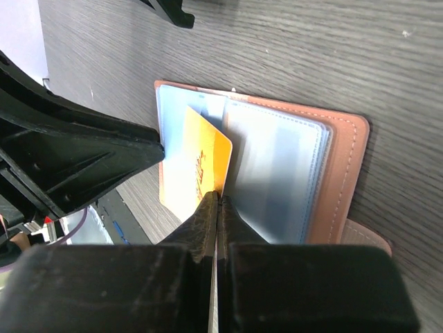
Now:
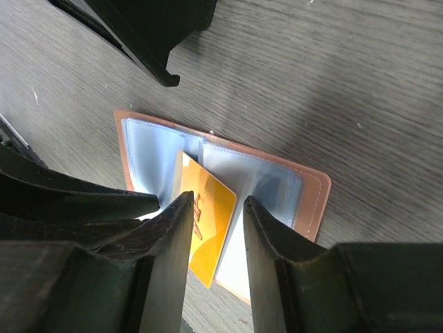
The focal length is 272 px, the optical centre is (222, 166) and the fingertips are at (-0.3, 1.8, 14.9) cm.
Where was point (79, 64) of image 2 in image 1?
[123, 51]
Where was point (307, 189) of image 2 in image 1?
[339, 140]
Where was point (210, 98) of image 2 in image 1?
[231, 51]
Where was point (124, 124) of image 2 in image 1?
[158, 93]
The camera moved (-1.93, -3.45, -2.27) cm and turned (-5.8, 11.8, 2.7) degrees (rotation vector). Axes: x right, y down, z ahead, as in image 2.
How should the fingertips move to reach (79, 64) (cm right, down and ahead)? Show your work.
Same point in image 1: (123, 51)
Lens distortion: small
With the camera's turn undone = (123, 51) rotated by (5.8, -11.8, -2.7) degrees = (38, 9)
Disparity in y = 9 - 64 = -55 px
Pixels from centre = 9 - 166 = -157 px
Depth = (focal length * move down - pixels from centre * move ahead) / disparity = (272 * (-3.45) - (-157) * (-2.27)) / (-55) = (-938.4 - 356.39) / (-55) = -1294.79 / (-55) = 23.5 cm
Right of the camera: about -12.5 cm
Down from the camera: about -8.9 cm
Offset = (right, down, depth) - fingertips = (-12.5, -8.9, 23.5) - (-0.3, 1.8, 14.9) = (-12.2, -10.7, 8.6) cm
Between the fingers? no
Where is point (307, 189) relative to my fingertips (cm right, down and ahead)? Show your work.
Same point in image 1: (339, 140)
Lens distortion: small
With the camera's turn undone = (339, 140) rotated by (5.8, -11.8, -2.7) degrees = (277, 110)
Disparity in y = 110 - 189 = -79 px
Pixels from centre = 110 - 166 = -56 px
Depth = (focal length * move down - pixels from centre * move ahead) / disparity = (272 * (-3.45) - (-56) * (-2.27)) / (-79) = (-938.4 - 127.12) / (-79) = -1065.52 / (-79) = 13.5 cm
Right of the camera = (x - centre x) * depth / focal length = (307 - 222) * 13.5 / 272 = 4.2 cm
Down from the camera = (y - centre y) * depth / focal length = (189 - 166) * 13.5 / 272 = 1.1 cm
Offset = (right, down, depth) - fingertips = (4.2, 1.1, 13.5) - (-0.3, 1.8, 14.9) = (4.5, -0.7, -1.4) cm
Between the fingers? maybe
